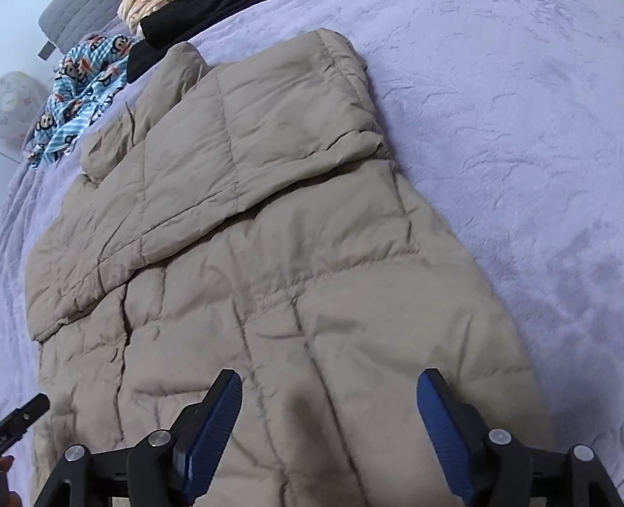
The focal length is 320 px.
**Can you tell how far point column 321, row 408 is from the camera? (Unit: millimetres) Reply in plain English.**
Along the camera's viewing axis, point column 321, row 408 is 137 millimetres out.

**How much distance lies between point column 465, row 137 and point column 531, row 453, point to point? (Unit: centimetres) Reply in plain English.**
Point column 465, row 137 and point column 531, row 453 are 18.7 centimetres apart.

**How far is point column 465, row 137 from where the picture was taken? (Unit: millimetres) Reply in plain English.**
Measured from the camera, point column 465, row 137 is 183 millimetres away.

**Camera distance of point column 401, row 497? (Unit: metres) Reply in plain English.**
From the lens, point column 401, row 497 is about 0.101 metres away.

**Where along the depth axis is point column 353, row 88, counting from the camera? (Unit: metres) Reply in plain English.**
Along the camera's viewing axis, point column 353, row 88 is 0.195 metres out.

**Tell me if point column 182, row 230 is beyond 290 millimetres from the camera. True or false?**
false

